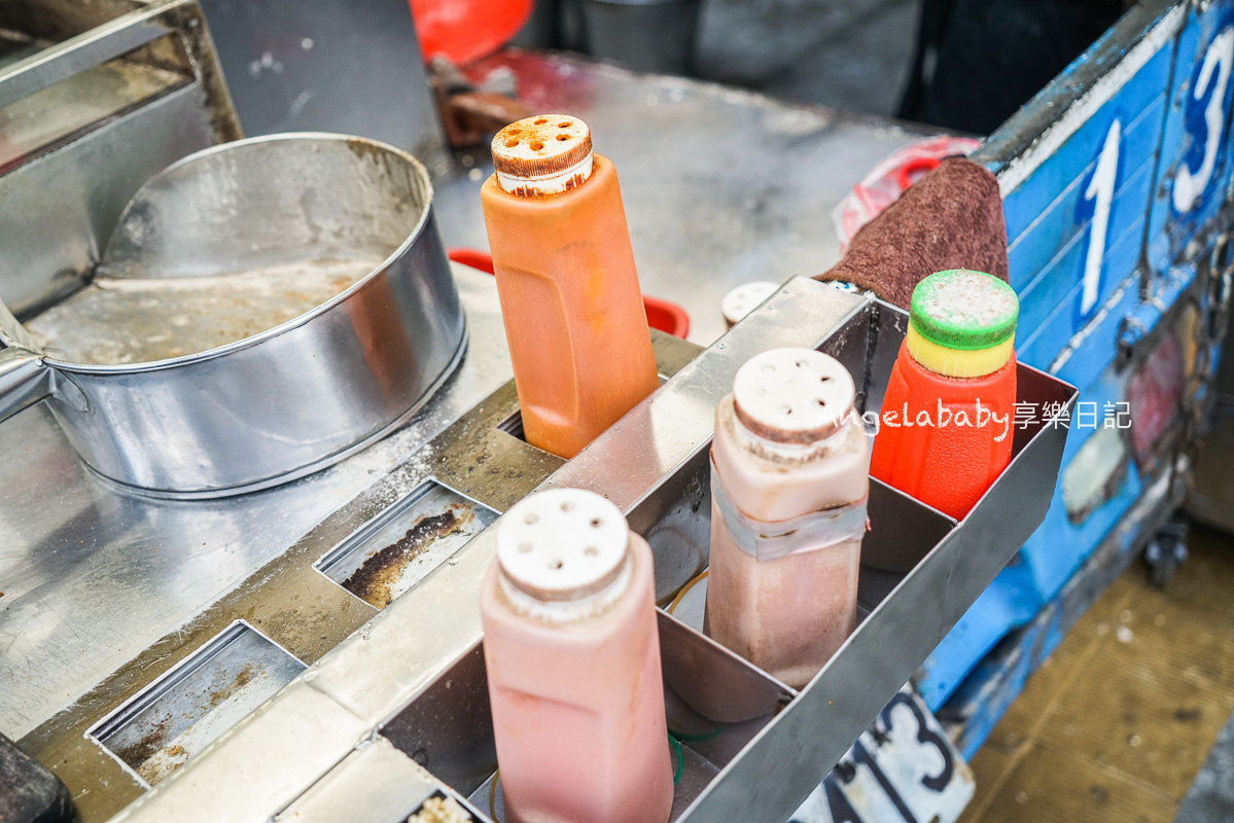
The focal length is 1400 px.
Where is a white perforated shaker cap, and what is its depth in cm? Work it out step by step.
Pixel: (563, 544)
Opposite edges: (497, 552), (628, 536)
Size in the image = sqrt((628 - 497)^2 + (552 - 536)^2) = 132 px
Real size: about 5.0 cm
Distance from the camera = focal length * real size / size in the image = 1400 * 5.0 / 132 = 53.0 cm
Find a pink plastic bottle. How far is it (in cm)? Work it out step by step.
Pixel: (787, 512)
Opposite edges: (780, 678), (795, 350)
Size in the image = sqrt((795 - 780)^2 + (678 - 350)^2) = 328 px
Real size: about 14.0 cm
Distance from the camera = focal length * real size / size in the image = 1400 * 14.0 / 328 = 59.8 cm
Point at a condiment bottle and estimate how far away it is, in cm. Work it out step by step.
Pixel: (566, 283)
Opposite edges: (541, 115), (589, 440)
Size in the image = sqrt((589 - 541)^2 + (440 - 115)^2) = 329 px
Real size: about 17.0 cm
Distance from the camera = focal length * real size / size in the image = 1400 * 17.0 / 329 = 72.3 cm
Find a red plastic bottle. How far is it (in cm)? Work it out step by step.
Pixel: (952, 393)
Opposite edges: (931, 503), (972, 272)
Size in the image = sqrt((972 - 931)^2 + (503 - 272)^2) = 235 px
Real size: about 11.2 cm
Distance from the camera = focal length * real size / size in the image = 1400 * 11.2 / 235 = 66.7 cm
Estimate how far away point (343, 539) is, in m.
0.79
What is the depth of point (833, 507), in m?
0.59
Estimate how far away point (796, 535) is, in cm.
59.3
